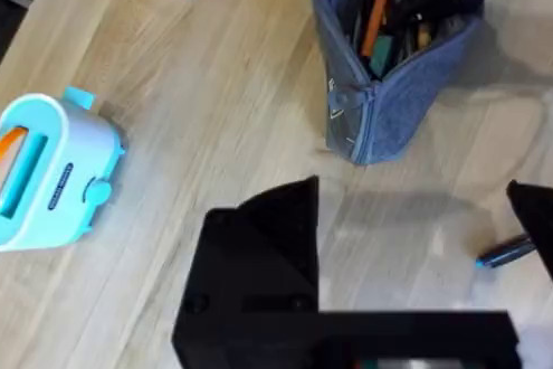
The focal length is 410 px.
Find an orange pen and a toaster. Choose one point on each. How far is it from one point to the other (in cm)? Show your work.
Orange pen: pixel (375, 13), depth ≈ 37.2 cm
Toaster: pixel (36, 173), depth ≈ 33.2 cm
Offset across the image ≈ 31.8 cm
Depth offset = 37.2 - 33.2 = 4.0 cm
Straight-line distance = √(offset across the image² + depth offset²) = √(31.8² + 4.0²) = 32.1 cm
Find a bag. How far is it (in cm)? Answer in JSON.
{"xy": [391, 76], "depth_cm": 30.1}
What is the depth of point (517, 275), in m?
0.369
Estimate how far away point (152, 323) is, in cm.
39.9
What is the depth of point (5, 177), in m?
0.332
